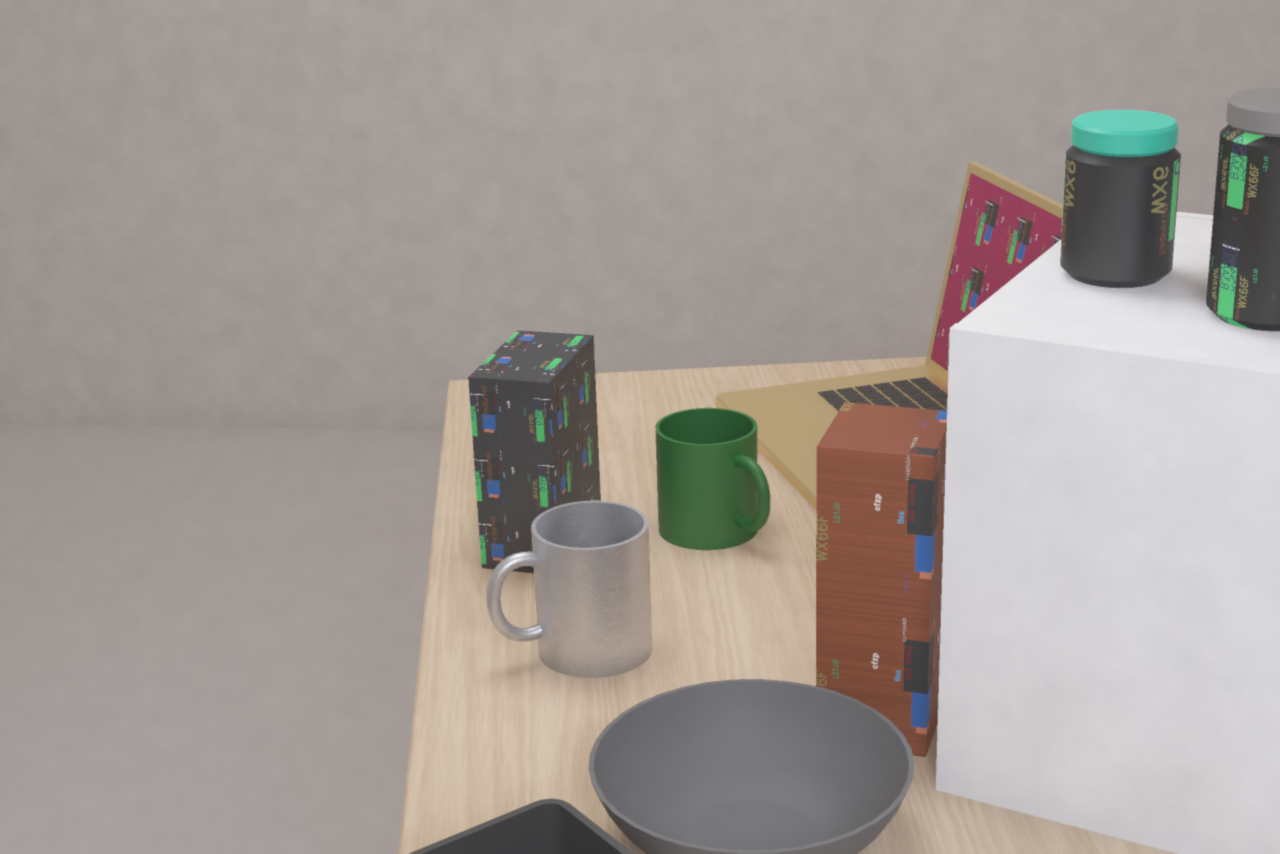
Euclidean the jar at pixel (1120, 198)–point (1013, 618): 251 mm
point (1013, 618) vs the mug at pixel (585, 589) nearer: point (1013, 618)
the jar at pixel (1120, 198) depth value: 1083 mm
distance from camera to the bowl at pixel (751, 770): 1166 mm
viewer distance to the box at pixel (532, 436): 1417 mm
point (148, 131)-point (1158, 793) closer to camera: point (1158, 793)
